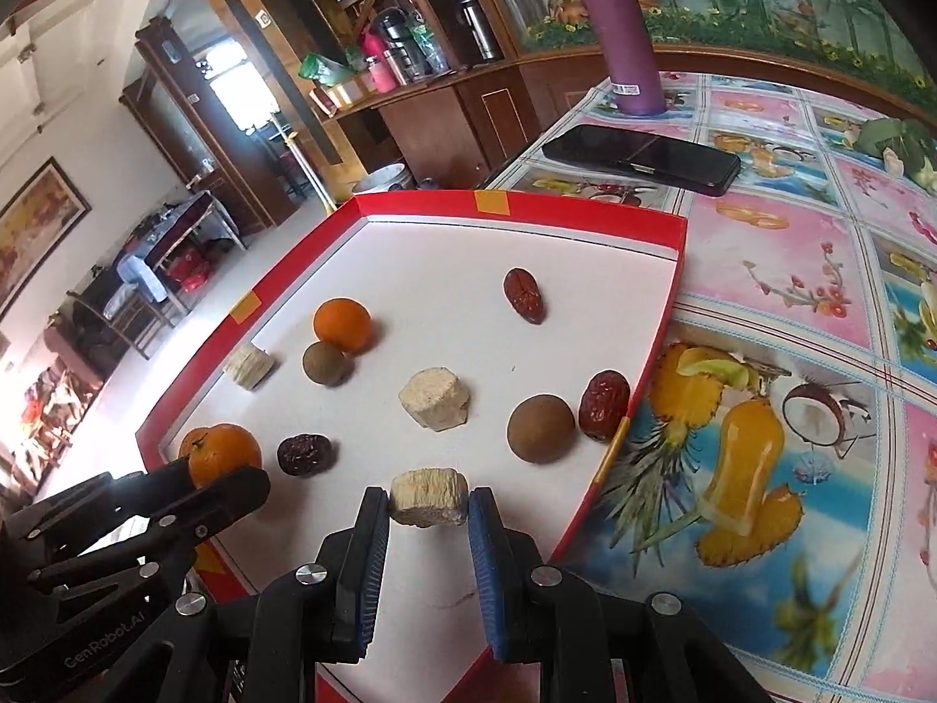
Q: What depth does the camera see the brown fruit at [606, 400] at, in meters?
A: 0.134 meters
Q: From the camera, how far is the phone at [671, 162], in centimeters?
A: 22.5 centimeters
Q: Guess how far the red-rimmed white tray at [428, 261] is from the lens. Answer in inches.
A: 9.9 inches
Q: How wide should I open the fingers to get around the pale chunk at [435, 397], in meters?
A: 0.029 meters
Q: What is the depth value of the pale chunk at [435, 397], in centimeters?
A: 16.1 centimeters
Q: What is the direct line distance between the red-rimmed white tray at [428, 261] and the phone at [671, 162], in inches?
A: 8.3 inches
